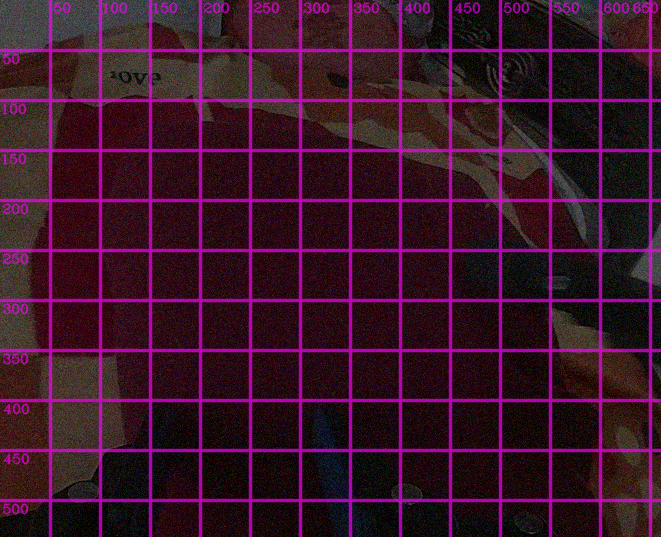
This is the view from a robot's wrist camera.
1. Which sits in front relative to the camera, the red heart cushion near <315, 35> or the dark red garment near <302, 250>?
dark red garment
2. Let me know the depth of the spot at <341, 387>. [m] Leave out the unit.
0.129
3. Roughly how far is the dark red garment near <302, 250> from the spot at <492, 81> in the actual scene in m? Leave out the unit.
1.139
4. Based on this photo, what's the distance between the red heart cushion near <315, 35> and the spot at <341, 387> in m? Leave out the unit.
0.732
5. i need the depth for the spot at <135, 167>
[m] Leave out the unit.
0.178
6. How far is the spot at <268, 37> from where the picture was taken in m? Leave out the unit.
0.678
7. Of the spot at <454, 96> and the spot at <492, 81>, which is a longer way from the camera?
spot at <492, 81>
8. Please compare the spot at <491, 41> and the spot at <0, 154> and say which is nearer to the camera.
spot at <0, 154>
